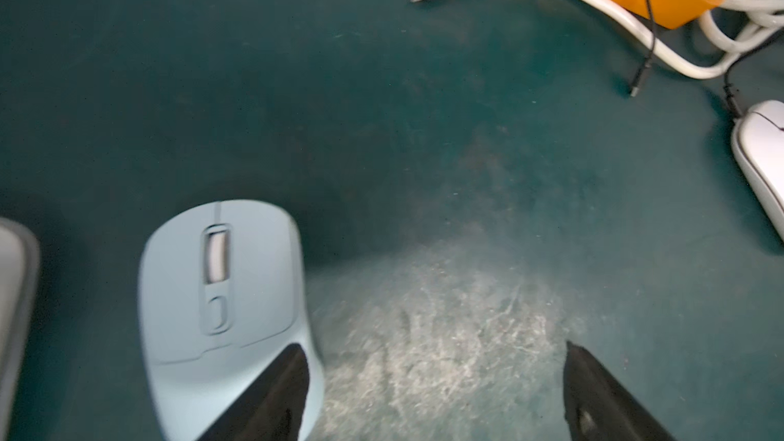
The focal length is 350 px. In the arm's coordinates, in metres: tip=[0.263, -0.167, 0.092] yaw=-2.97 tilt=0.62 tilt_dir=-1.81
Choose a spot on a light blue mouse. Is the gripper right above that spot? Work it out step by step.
Light blue mouse: pixel (223, 299)
Where the gripper would land: (389, 295)
Gap right in the picture ≈ -0.066 m
Gap up in the picture ≈ 0.009 m
Picture right, in the arm's axes = (cos(yaw), sin(yaw)) = (cos(-2.97), sin(-2.97)) = (-0.985, -0.171)
Picture up, in the arm's axes = (-sin(yaw), cos(yaw)) = (0.171, -0.985)
Move = gap right * picture right + gap up * picture up = -0.066 * (-0.985, -0.171) + 0.009 * (0.171, -0.985) = (0.067, 0.002) m
New position = tip + move = (0.263, -0.167) + (0.067, 0.002) = (0.330, -0.165) m
Length of the move = sqrt(0.067^2 + 0.002^2) = 0.067 m
Lined up (within 0.02 m)? 0.067 >= 0.02, so no
